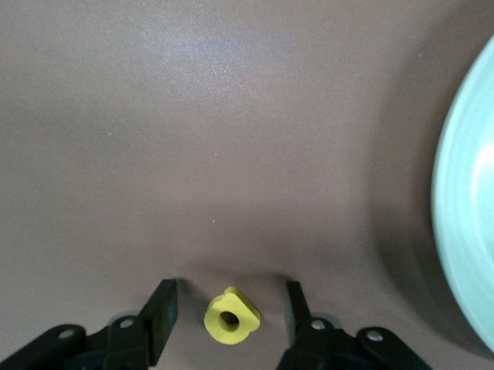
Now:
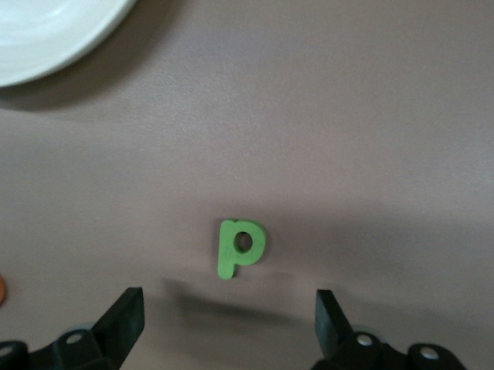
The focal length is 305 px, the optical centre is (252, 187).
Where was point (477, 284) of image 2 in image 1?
[345, 24]
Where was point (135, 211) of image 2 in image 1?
out of view
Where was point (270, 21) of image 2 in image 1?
out of view
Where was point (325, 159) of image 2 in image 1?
out of view
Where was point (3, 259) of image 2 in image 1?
out of view
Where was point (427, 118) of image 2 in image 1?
out of view
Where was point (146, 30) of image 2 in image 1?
out of view
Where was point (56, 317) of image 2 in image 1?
out of view
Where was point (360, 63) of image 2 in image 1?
out of view
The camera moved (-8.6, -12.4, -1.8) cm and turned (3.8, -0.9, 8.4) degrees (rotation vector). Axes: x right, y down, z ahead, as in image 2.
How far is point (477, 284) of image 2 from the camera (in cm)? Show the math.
Same point in image 1: (345, 24)
Lens distortion: small
Without the rotation = (345, 24) rotated by (-3.8, 0.9, -8.4) degrees = (324, 37)
Disparity in y = 37 − 284 = -247 px
Pixels from centre = 37 − 187 = -150 px
Depth = (focal length × move down − pixels from centre × move ahead) ÷ disparity = (305 × (-12.4) − (-150) × (-1.8)) ÷ (-247) = (-3782 − 270) ÷ (-247) = -4052 ÷ (-247) = 16.4 cm
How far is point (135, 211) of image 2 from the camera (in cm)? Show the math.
Same point in image 1: out of view, so can't triangulate
Estimated depth ≈ 17.1 cm
